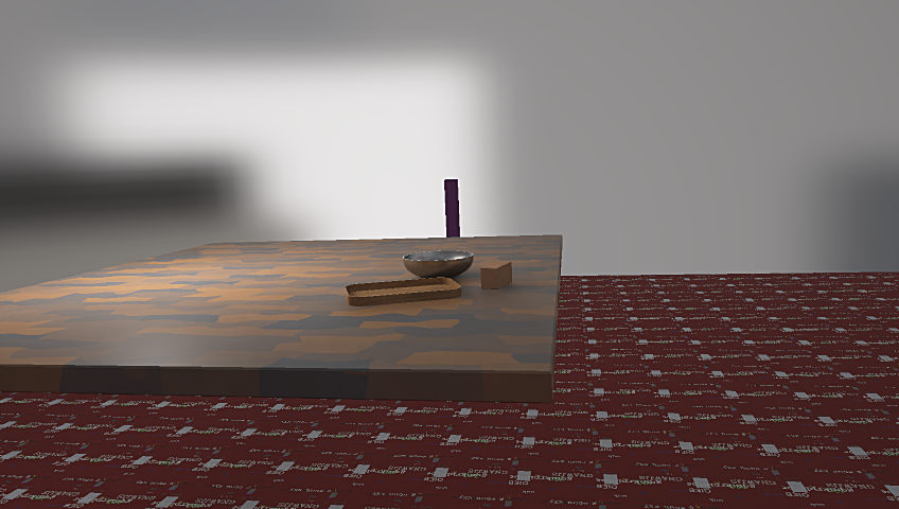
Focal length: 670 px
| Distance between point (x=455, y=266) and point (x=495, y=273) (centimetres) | 10.6 |
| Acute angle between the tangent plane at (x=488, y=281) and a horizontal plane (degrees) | 90 |
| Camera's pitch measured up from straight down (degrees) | 82 |
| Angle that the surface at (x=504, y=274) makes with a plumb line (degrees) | 0 |
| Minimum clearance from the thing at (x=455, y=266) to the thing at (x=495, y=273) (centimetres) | 5.7 |
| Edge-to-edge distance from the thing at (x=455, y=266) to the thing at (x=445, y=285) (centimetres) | 3.1 |
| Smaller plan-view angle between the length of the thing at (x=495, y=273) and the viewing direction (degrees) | 25 |
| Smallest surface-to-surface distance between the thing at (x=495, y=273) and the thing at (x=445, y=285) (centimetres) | 3.8 |
